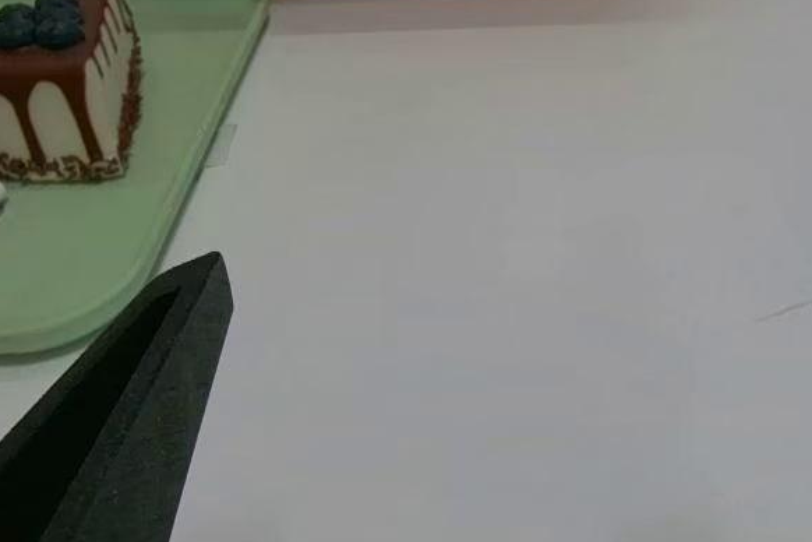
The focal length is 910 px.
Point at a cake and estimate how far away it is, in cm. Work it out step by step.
Location: (31, 81)
Edge pixels: (14, 4), (58, 180)
Apparent size = sqrt((58 - 14)**2 + (180 - 4)**2) = 181 px
Actual size ~ 6.4 cm
Depth = focal length * actual size / apparent size = 910 * 6.4 / 181 = 32.2 cm
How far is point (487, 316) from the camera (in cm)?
27.3
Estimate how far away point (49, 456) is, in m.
0.08
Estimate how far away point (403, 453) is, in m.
0.23
